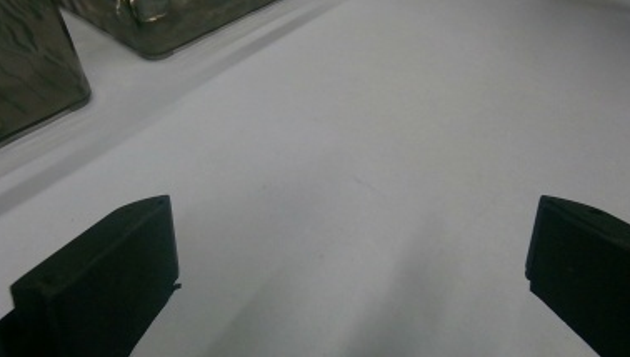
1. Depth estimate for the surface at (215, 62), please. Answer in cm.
approximately 20.7 centimeters
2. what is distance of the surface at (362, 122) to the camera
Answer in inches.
approximately 7.5 inches
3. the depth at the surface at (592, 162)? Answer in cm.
approximately 19.6 centimeters
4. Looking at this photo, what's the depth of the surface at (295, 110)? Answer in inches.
approximately 7.5 inches
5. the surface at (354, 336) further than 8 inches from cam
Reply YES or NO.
NO
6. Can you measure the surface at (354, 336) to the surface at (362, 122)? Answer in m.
approximately 0.109 meters
